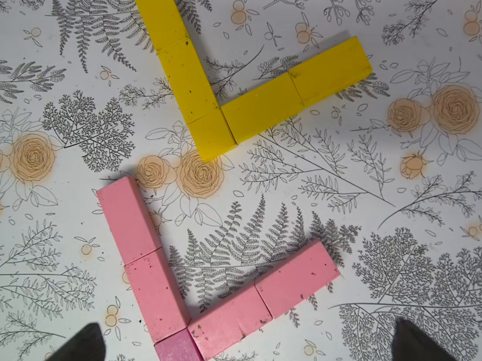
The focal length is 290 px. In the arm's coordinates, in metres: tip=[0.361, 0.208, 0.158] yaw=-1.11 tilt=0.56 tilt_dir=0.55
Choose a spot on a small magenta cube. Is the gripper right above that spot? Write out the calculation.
Small magenta cube: at (178, 355)
Going straight down, the gripper lands at: (256, 256)
Error right in the image ~ -0.060 m
Error up in the image ~ -0.069 m
Image right, in the arm's axes = (cos(yaw), sin(yaw)) = (cos(-1.11), sin(-1.11)) = (0.445, -0.896)
Image up, in the arm's axes = (-sin(yaw), cos(yaw)) = (0.896, 0.445)
Move = error right * image right + error up * image up = -0.060 * (0.445, -0.896) + (-0.069) * (0.896, 0.445) = (-0.089, 0.023) m
New position = tip + move = (0.361, 0.208) + (-0.089, 0.023) = (0.272, 0.231) m
Length of the move = sqrt((-0.089)**2 + 0.023**2) = 0.092 m
Lined up (within 0.02 m)? 0.092 >= 0.02, so no
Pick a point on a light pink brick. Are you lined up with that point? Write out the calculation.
Light pink brick: at (231, 320)
Going straight down, the gripper lands at: (256, 256)
Error right in the image ~ -0.019 m
Error up in the image ~ -0.043 m
Image right, in the arm's axes = (cos(yaw), sin(yaw)) = (cos(-1.11), sin(-1.11)) = (0.445, -0.896)
Image up, in the arm's axes = (-sin(yaw), cos(yaw)) = (0.896, 0.445)
Move = error right * image right + error up * image up = -0.019 * (0.445, -0.896) + (-0.043) * (0.896, 0.445) = (-0.047, -0.002) m
New position = tip + move = (0.361, 0.208) + (-0.047, -0.002) = (0.314, 0.206) m
Length of the move = sqrt((-0.047)**2 + (-0.002)**2) = 0.047 m
Lined up (within 0.02 m)? 0.047 >= 0.02, so no
